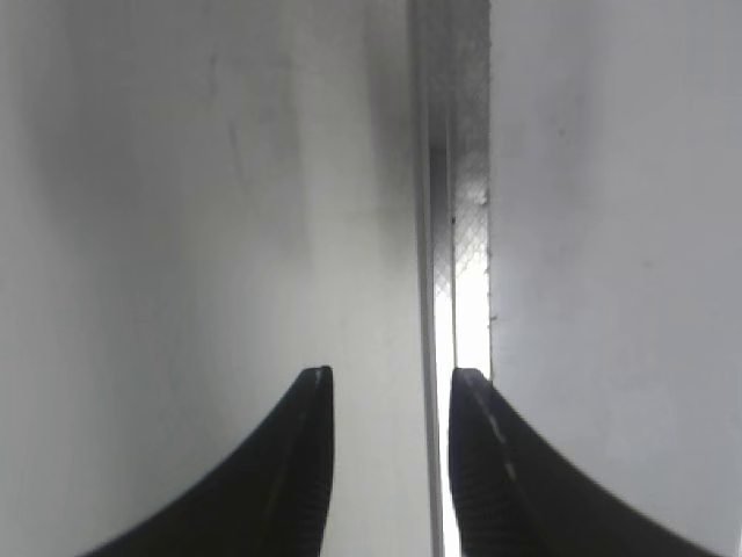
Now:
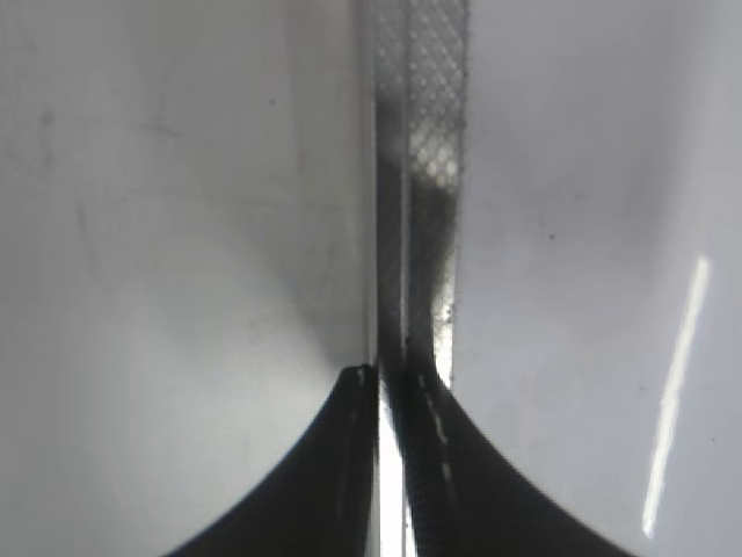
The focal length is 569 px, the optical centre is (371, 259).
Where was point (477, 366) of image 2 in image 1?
[534, 251]
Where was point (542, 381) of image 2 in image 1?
[587, 264]
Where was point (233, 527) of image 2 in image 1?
on the gripper
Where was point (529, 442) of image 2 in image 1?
[579, 318]
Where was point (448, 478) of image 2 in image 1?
on the gripper
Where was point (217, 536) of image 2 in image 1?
on the gripper
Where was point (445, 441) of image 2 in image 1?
on the gripper
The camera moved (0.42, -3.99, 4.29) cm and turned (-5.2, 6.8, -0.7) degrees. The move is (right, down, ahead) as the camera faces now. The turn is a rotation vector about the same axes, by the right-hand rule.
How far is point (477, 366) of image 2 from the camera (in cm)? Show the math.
Same point in image 1: (534, 251)
Lens distortion: small
Without the rotation = (534, 251) rotated by (5.2, -6.8, 0.7) degrees = (464, 202)
Parallax in y = 202 - 366 = -164 px
Pixels from centre = 202 - 259 = -57 px
Depth = (focal length · move down - pixels from centre · move ahead) / parallax = (569 · (-3.99) - (-57) · 4.29) / (-164) = (-2270.31 - (-244.53)) / (-164) = -2025.78 / (-164) = 12.4 cm
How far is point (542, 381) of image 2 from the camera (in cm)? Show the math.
Same point in image 1: (587, 264)
Lens distortion: small
Without the rotation = (587, 264) rotated by (5.2, -6.8, 0.7) degrees = (513, 215)
Parallax in y = 215 - 381 = -166 px
Pixels from centre = 215 - 259 = -44 px
Depth = (focal length · move down - pixels from centre · move ahead) / parallax = (569 · (-3.99) - (-44) · 4.29) / (-166) = (-2270.31 - (-188.76)) / (-166) = -2081.55 / (-166) = 12.5 cm
